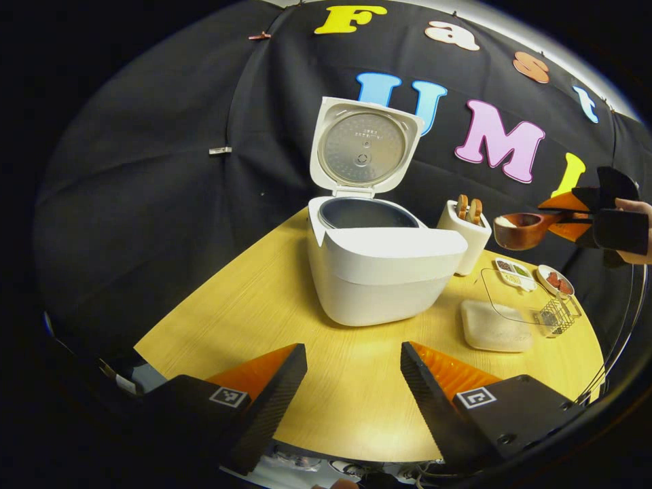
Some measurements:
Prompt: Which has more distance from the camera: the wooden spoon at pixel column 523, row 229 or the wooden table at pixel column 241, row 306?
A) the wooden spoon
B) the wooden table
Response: B

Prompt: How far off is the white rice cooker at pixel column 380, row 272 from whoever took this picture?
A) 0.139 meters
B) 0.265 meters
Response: B

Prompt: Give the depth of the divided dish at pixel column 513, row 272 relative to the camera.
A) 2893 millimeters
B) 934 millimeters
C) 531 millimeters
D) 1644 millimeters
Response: C

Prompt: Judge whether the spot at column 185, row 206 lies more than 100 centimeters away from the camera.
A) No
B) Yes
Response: A

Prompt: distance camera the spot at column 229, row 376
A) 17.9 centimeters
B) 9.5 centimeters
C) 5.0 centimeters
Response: B

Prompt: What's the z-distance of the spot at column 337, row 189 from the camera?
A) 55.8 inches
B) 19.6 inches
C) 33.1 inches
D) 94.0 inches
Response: B

